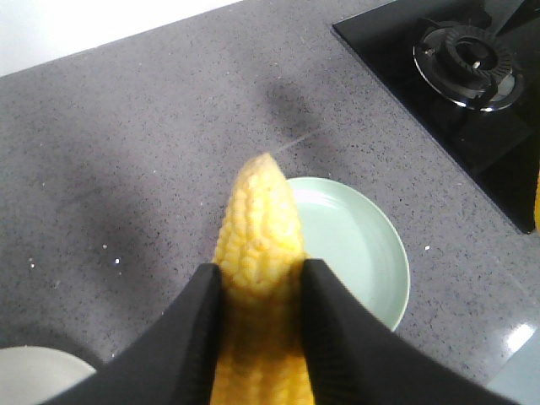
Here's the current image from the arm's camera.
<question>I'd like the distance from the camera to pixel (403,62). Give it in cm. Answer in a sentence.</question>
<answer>Seen from the camera, pixel (403,62) lies at a depth of 62.7 centimetres.</answer>
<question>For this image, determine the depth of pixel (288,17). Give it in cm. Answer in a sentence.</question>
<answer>From the viewpoint of this photo, pixel (288,17) is 64.6 centimetres away.</answer>
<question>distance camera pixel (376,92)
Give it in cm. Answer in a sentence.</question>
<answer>In this image, the depth of pixel (376,92) is roughly 59.0 centimetres.</answer>
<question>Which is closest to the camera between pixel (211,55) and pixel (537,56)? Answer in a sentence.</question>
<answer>When pixel (211,55) and pixel (537,56) are compared by distance to the camera, the closer is pixel (211,55).</answer>
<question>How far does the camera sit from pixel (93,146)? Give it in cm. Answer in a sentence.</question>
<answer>Seen from the camera, pixel (93,146) lies at a depth of 48.3 centimetres.</answer>
